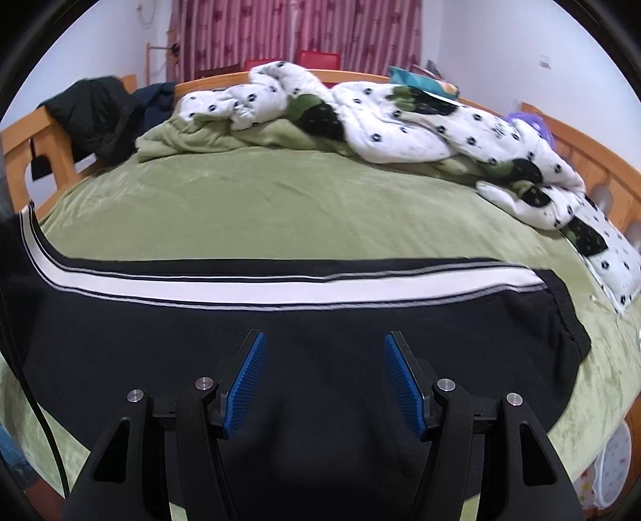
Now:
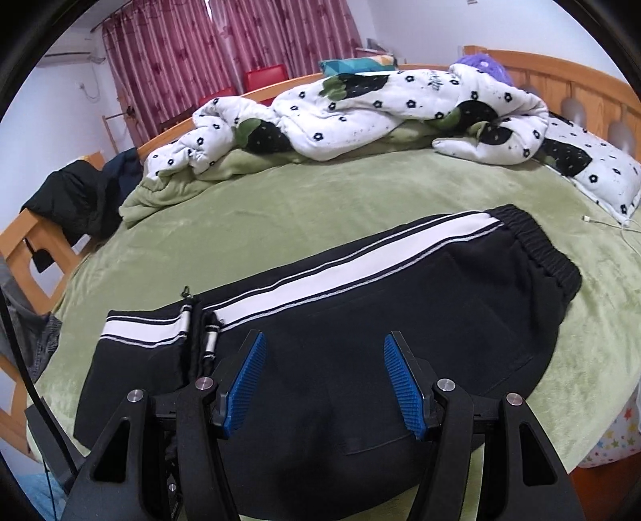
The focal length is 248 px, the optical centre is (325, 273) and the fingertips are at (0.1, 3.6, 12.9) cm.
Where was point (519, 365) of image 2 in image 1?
[545, 407]
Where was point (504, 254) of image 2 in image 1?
[543, 313]
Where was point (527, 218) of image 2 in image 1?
[562, 287]
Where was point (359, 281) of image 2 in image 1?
[422, 300]
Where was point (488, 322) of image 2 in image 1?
[526, 366]
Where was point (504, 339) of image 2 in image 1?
[536, 383]
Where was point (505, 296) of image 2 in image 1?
[539, 349]
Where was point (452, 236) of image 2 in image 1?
[507, 283]
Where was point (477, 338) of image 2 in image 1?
[517, 377]
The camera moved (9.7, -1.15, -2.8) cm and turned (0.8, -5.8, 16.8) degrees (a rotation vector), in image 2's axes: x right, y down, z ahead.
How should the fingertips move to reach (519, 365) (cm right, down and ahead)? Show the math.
In image 1: (545, 407)
Lens distortion: too large to triangulate
Depth by eye ≈ 14.2 cm
Right of the camera ≈ 15.6 cm
Down from the camera ≈ 7.4 cm
Offset = (right, down, depth) - fingertips = (15.6, 7.4, 14.2) - (0.1, 3.6, 12.9) = (15.5, 3.8, 1.3) cm
Between the fingers? no
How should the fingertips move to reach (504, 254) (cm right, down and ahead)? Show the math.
In image 1: (543, 313)
Lens distortion: too large to triangulate
Depth by eye ≈ 20.5 cm
Right of the camera ≈ 18.4 cm
Down from the camera ≈ -1.9 cm
Offset = (right, down, depth) - fingertips = (18.4, -1.9, 20.5) - (0.1, 3.6, 12.9) = (18.3, -5.5, 7.6) cm
Between the fingers? no
